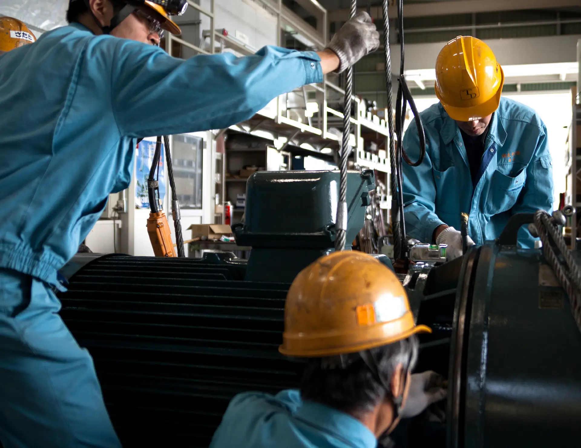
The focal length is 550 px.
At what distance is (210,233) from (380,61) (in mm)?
7849

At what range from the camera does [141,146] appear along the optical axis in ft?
17.0

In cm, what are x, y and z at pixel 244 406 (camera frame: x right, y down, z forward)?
(-8, 32, 96)

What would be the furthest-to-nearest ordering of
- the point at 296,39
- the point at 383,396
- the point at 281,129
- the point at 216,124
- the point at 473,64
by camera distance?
the point at 296,39 → the point at 281,129 → the point at 473,64 → the point at 216,124 → the point at 383,396

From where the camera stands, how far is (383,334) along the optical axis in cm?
89

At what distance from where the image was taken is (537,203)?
2371 mm

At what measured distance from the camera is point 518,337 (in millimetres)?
1025

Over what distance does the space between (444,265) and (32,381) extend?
0.98 meters

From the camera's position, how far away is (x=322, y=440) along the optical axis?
821 mm

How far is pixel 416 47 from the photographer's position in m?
10.4

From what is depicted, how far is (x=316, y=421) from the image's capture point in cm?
84

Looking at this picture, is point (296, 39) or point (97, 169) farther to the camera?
point (296, 39)

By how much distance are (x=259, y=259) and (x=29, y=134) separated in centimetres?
73

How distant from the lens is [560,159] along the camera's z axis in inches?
451

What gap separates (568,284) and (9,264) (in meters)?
1.11

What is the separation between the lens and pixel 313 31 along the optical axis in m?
9.86

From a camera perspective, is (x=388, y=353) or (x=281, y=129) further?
(x=281, y=129)

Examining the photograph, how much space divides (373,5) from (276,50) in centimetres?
1070

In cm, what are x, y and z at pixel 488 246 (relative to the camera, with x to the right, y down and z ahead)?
(45, 5, 124)

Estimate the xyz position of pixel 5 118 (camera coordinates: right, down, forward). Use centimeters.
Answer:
(-63, -23, 122)

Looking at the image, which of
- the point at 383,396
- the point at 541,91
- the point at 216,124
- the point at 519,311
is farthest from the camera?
the point at 541,91

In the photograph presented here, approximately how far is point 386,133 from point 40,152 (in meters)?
8.64

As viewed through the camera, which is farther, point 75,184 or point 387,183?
point 387,183
